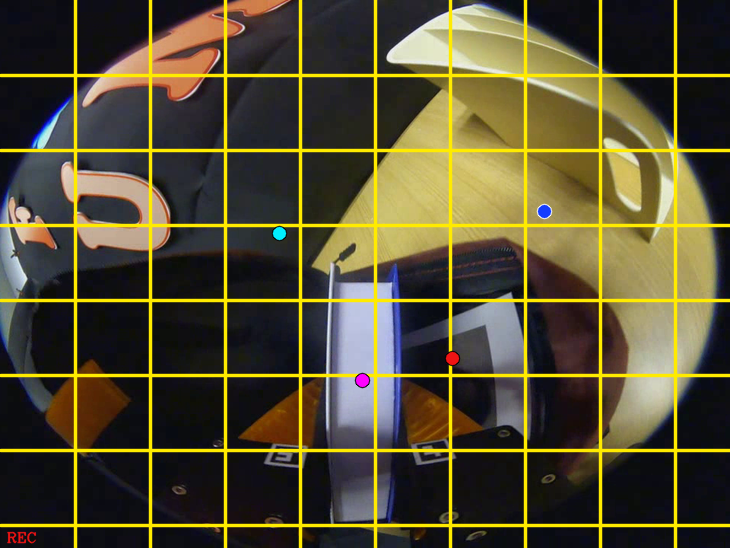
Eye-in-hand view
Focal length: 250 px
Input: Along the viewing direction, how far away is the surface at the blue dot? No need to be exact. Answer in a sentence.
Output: The distance between the lens and the surface at the blue dot is 19 cm.
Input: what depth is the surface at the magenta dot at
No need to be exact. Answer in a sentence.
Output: The distance between the lens and the surface at the magenta dot is 10 cm.
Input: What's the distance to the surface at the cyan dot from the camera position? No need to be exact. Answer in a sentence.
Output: From where the picture was taken, the surface at the cyan dot is about 50 cm away.
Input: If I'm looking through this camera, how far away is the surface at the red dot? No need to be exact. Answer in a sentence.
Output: The estimated depth of the surface at the red dot from the camera is 19 cm.
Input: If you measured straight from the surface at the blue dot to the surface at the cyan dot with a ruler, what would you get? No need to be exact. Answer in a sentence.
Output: The distance of the surface at the blue dot from the surface at the cyan dot is about 48 cm.
